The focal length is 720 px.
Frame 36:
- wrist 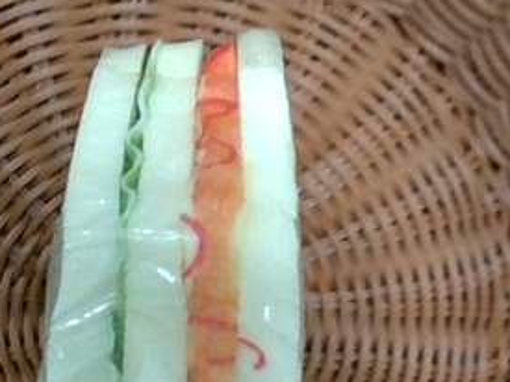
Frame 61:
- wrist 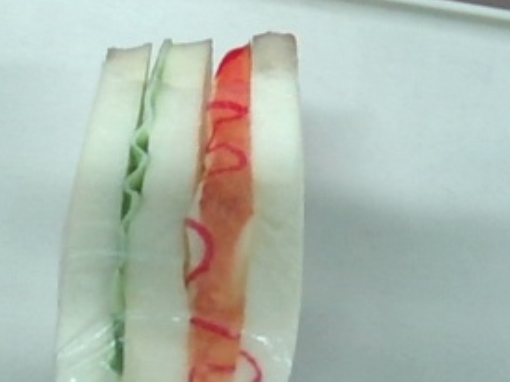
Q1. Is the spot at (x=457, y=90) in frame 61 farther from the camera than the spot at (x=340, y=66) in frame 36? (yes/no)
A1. Yes.

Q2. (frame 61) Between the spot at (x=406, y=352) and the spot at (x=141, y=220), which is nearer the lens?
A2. spot at (x=141, y=220)

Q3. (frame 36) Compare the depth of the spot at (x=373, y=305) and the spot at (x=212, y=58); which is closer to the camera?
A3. spot at (x=212, y=58)

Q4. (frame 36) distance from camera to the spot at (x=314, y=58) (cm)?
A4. 21.0

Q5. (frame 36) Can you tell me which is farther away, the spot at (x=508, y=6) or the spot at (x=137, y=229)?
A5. spot at (x=508, y=6)

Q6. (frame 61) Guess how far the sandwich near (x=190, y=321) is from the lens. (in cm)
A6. 12.9

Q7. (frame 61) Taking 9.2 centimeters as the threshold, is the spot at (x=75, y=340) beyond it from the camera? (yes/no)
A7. Yes.

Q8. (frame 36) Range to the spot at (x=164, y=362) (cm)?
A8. 13.5

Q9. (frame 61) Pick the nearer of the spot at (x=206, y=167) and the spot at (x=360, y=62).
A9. spot at (x=206, y=167)

